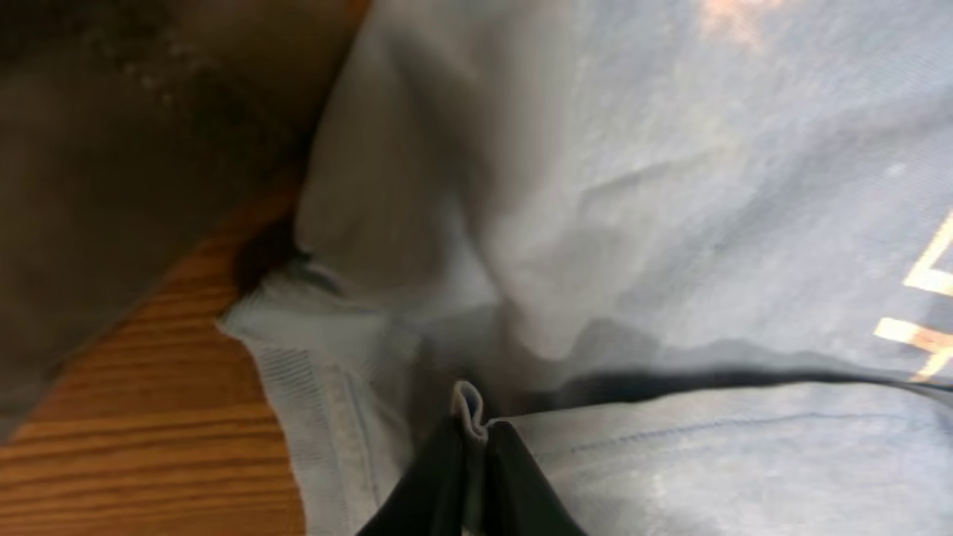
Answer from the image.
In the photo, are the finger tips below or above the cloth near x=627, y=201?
below

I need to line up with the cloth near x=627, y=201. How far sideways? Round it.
4 cm right

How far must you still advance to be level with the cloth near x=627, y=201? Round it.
approximately 4 cm

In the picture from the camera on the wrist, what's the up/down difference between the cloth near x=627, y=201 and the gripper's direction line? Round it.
4 cm up

